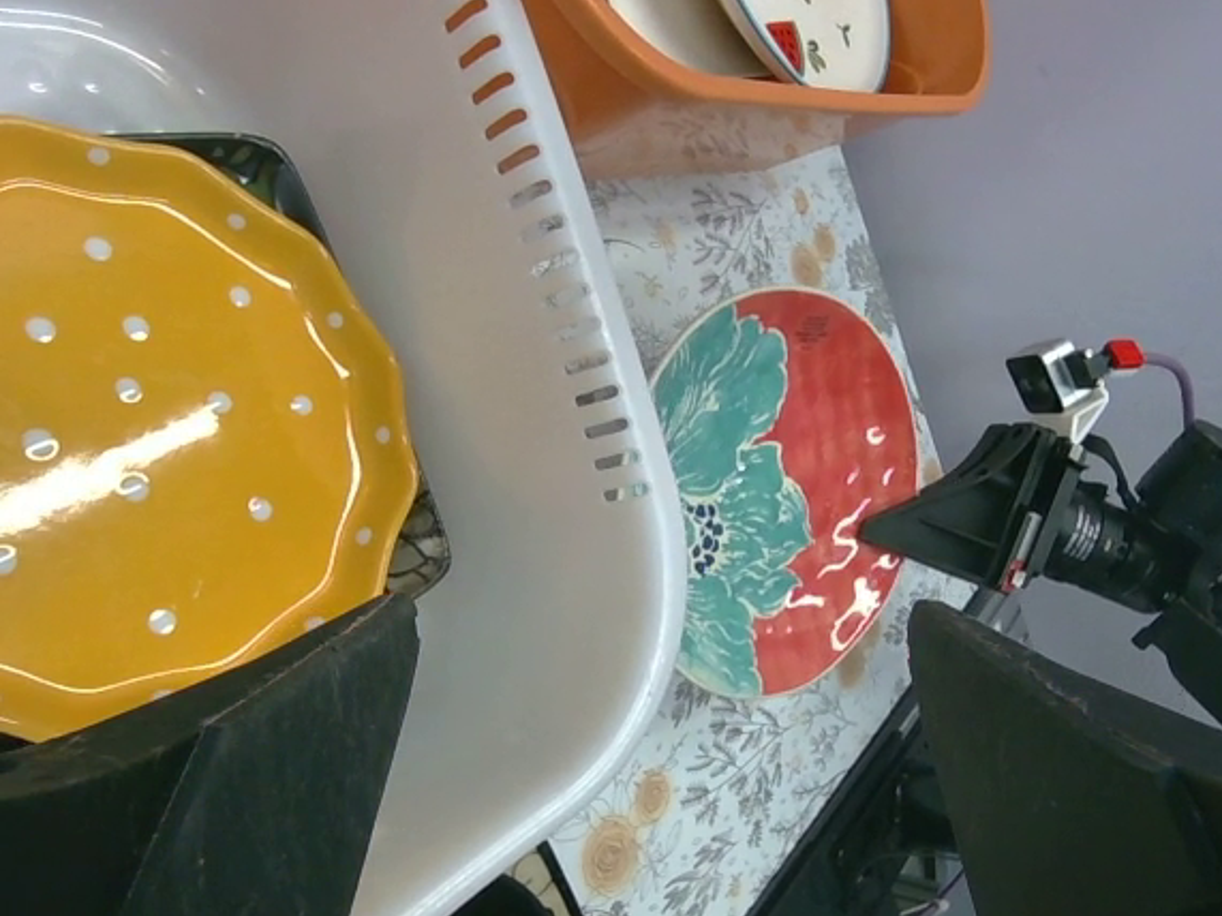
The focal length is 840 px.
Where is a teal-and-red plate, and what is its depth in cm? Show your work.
Location: (782, 397)
Edge pixels: (773, 289), (808, 684)
Apparent span = sqrt((808 - 773)**2 + (684 - 289)**2) = 397 px
Real span ~ 21.4 cm
Distance from the camera = focal length * real span / apparent span = 840 * 21.4 / 397 = 45.3 cm
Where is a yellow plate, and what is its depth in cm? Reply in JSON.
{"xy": [206, 456], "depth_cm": 29.1}
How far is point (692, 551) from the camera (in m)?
0.430
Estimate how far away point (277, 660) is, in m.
0.107
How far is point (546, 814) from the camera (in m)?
0.255
